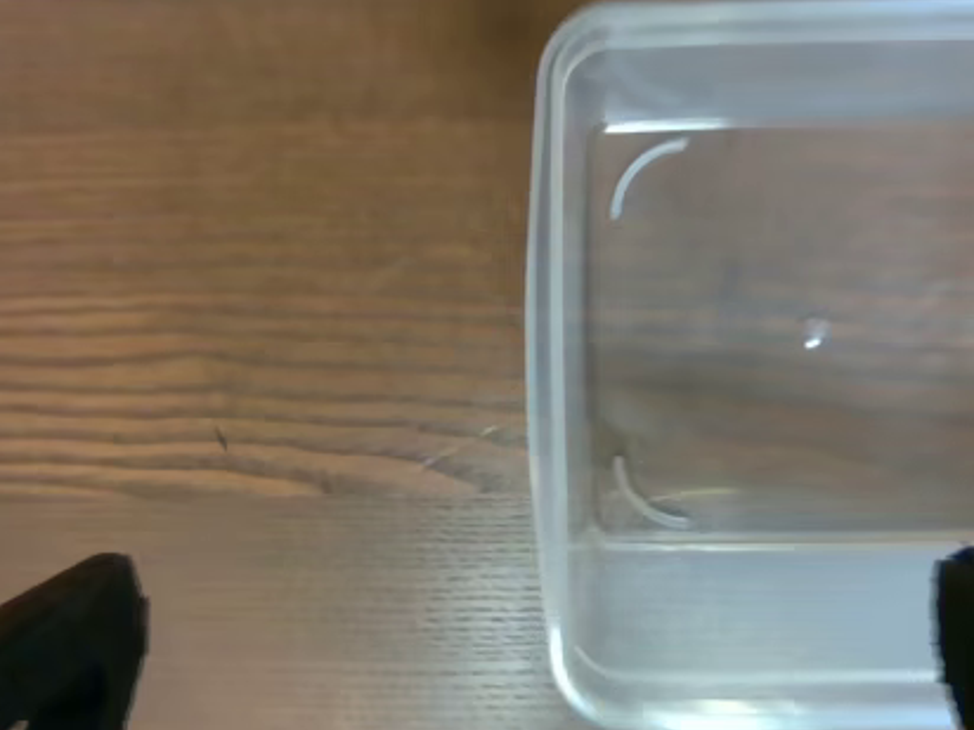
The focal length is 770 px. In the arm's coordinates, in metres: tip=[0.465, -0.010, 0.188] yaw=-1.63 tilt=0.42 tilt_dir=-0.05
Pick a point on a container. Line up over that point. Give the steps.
Container: pixel (927, 216)
Spot straight below the gripper: (572, 386)
Gap right in the picture ≈ 0.133 m
Gap up in the picture ≈ 0.065 m
Picture right, in the arm's axes = (cos(yaw), sin(yaw)) = (cos(-1.63), sin(-1.63)) = (-0.059, -0.998)
Picture up, in the arm's axes = (-sin(yaw), cos(yaw)) = (0.998, -0.059)
Move = gap right × picture right + gap up × picture up = 0.133 × (-0.059, -0.998) + 0.065 × (0.998, -0.059) = (0.057, -0.137) m
New position = tip + move = (0.465, -0.010) + (0.057, -0.137) = (0.522, -0.147) m
Length of the move = √(0.057² + (-0.137)²) = 0.148 m
Lined up to begin with (within 0.02 m)? 0.148 ≥ 0.02, so no
